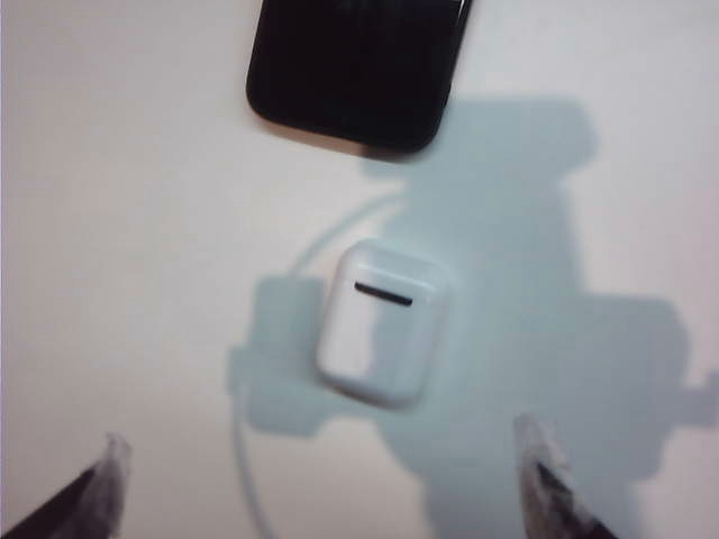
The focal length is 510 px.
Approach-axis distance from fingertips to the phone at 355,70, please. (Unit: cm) About 14.3 cm.
